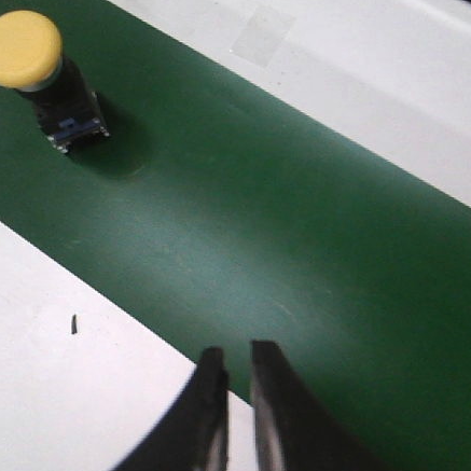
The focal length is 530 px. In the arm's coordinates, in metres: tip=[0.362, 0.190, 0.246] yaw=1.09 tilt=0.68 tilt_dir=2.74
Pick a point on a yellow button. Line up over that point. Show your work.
Yellow button: pixel (18, 49)
Going straight down, the gripper lands at: (268, 404)
Error right in the image ~ -0.097 m
Error up in the image ~ 0.145 m
Image right, in the arm's axes = (cos(yaw), sin(yaw)) = (cos(1.09), sin(1.09)) = (0.462, 0.887)
Image up, in the arm's axes = (-sin(yaw), cos(yaw)) = (-0.887, 0.462)
Move = error right * image right + error up * image up = -0.097 * (0.462, 0.887) + 0.145 * (-0.887, 0.462) = (-0.173, -0.019) m
Target = tip + move = (0.362, 0.190) + (-0.173, -0.019) = (0.189, 0.171) m
Distance to move = sqrt((-0.173)**2 + (-0.019)**2) = 0.174 m
Lined up before the move (within 0.02 m)? 0.174 >= 0.02, so no
